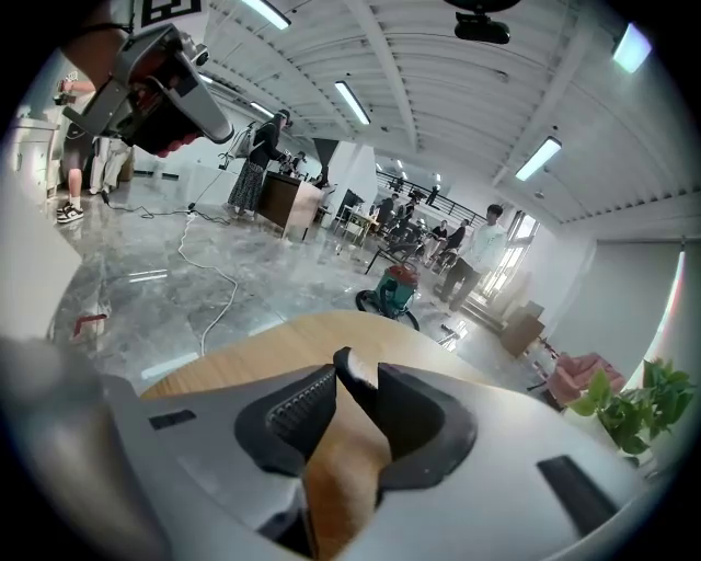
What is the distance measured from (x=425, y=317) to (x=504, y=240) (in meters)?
1.54

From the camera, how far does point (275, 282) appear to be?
3.578 ft

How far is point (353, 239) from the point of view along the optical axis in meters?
4.13

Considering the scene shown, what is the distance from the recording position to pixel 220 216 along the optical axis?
175.2 cm

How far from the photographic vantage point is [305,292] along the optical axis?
3.789ft

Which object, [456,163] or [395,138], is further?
[395,138]

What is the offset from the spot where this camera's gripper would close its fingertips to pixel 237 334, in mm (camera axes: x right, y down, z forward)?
(-490, 171, 504)

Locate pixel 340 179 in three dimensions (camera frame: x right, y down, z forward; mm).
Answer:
(-349, -2865, 4136)

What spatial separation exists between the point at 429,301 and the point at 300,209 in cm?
226.3

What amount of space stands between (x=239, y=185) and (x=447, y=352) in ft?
8.30

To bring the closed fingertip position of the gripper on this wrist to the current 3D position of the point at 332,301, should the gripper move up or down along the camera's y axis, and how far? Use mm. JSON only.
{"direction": "down", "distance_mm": 87}

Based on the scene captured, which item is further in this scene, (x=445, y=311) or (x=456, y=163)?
(x=456, y=163)

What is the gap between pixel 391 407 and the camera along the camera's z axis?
0.08 m

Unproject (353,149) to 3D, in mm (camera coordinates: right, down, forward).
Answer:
(15, -3875, 4057)

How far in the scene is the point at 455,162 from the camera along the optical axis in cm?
284.1

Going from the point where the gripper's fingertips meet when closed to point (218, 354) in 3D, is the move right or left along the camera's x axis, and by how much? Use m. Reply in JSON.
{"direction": "left", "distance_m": 0.108}

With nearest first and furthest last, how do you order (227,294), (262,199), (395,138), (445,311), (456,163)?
(227,294)
(262,199)
(445,311)
(456,163)
(395,138)

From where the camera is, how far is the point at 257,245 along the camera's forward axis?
1.48 meters

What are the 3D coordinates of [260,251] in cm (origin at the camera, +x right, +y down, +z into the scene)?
(-85.2, -28.8, 139.6)

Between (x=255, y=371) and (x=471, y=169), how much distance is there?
14.774ft

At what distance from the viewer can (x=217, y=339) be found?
0.54 m

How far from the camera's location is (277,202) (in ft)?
6.26

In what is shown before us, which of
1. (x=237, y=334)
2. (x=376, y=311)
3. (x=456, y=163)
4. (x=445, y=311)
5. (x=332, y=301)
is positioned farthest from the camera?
(x=456, y=163)

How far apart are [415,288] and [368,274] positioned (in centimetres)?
96.5

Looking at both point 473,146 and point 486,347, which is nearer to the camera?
point 486,347

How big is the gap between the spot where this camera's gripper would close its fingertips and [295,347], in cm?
7.8

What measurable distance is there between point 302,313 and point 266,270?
0.52m
